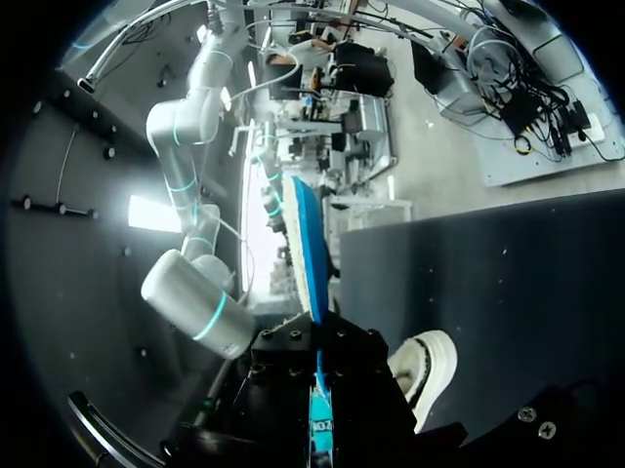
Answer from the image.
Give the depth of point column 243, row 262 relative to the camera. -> 5032 mm.
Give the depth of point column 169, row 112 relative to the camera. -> 319 mm.
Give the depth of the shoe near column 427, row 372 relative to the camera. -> 178 mm.
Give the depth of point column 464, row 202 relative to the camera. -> 925 mm.
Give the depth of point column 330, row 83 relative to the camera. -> 1664 mm.
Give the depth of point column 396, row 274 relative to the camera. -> 358 mm.
